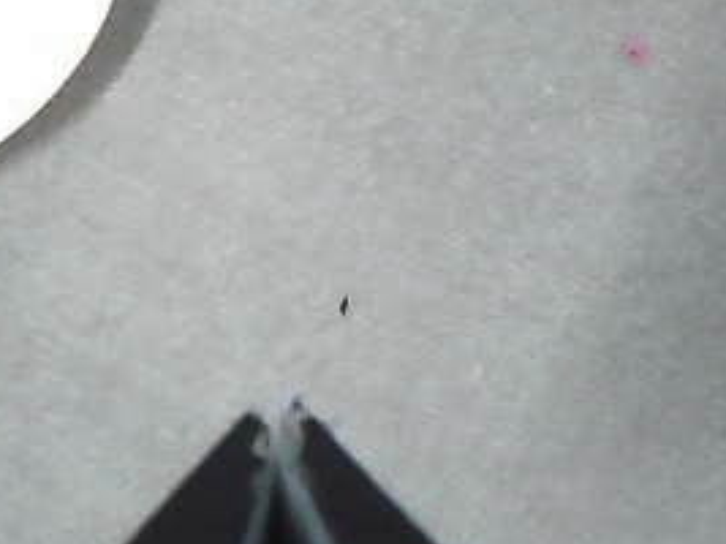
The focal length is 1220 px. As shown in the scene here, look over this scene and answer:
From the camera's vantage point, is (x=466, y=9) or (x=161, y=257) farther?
(x=466, y=9)

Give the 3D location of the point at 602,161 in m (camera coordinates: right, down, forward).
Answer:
(0.079, -0.037, 0.412)

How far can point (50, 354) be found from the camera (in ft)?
1.240

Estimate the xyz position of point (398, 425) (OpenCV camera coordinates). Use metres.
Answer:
(0.011, 0.048, 0.388)

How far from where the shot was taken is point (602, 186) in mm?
410

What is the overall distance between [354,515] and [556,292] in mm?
311

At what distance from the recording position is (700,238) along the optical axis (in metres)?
0.411

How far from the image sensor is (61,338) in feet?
1.244

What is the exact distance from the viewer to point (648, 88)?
0.419 metres

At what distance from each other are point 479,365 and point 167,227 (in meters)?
0.109

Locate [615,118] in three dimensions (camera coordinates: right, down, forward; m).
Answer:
(0.085, -0.052, 0.415)

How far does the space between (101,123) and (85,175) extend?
0.018 m

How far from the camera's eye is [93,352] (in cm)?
38.0

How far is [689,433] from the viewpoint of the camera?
0.399 meters

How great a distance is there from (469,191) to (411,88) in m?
0.040

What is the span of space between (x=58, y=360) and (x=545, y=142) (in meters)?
0.174

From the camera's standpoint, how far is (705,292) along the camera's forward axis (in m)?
0.408

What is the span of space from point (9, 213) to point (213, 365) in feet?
0.267

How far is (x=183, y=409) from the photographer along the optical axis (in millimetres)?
380
